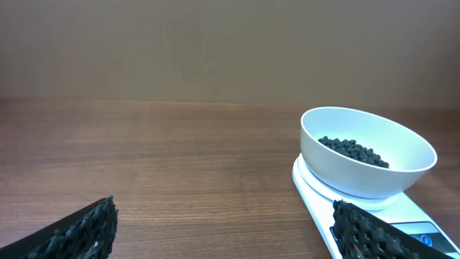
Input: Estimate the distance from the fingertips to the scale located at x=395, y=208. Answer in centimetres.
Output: 31.2 centimetres
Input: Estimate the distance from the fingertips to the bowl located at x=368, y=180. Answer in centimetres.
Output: 22.9 centimetres
